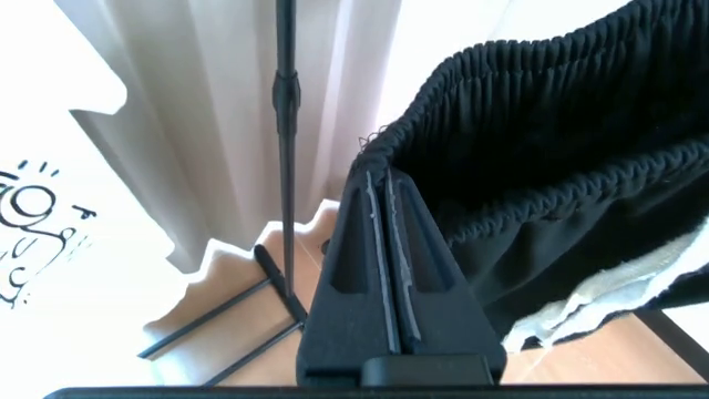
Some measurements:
Check whether the distance from the camera to the spot at pixel (201, 116) is below 43 inches. (yes/no)
yes

Depth of the spot at pixel (181, 328) from the viewer? [inches]
40.3

So how far away from us is the spot at pixel (619, 39) in this picture? [inches]
6.9

Is the spot at pixel (183, 244) more remote from the camera than the spot at pixel (389, 24)? (yes/no)
yes

Looking at this photo, what's the depth of the spot at pixel (135, 22)? [inches]
19.2

Let me check the distance from the spot at pixel (389, 24) to the spot at pixel (135, 22). [inches]
17.3

How far do you reckon the spot at pixel (619, 39) is from the spot at pixel (181, 328)? [inches]
45.0

